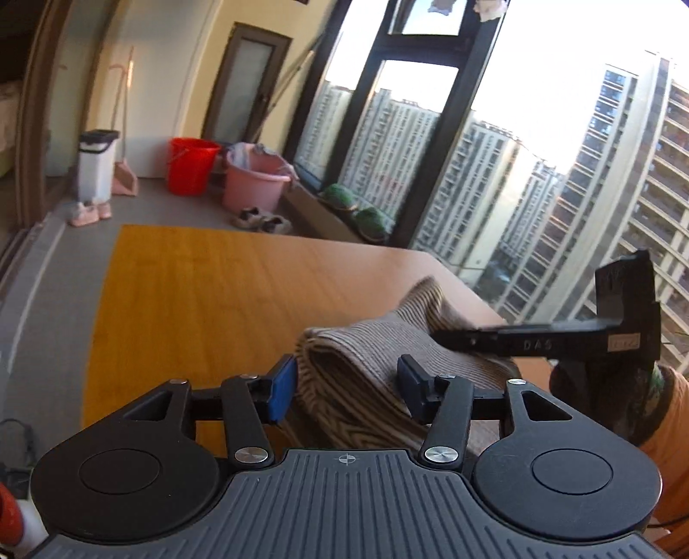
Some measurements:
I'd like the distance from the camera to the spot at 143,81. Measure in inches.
About 55.9 inches from the camera.
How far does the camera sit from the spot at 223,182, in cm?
196.4 centimeters or so.
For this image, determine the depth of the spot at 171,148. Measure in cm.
The spot at 171,148 sits about 165.5 centimeters away.
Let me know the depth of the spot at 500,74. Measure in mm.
Depth: 986 millimeters.
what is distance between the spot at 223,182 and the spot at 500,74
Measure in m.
About 1.746 meters.
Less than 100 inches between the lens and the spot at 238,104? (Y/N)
Y
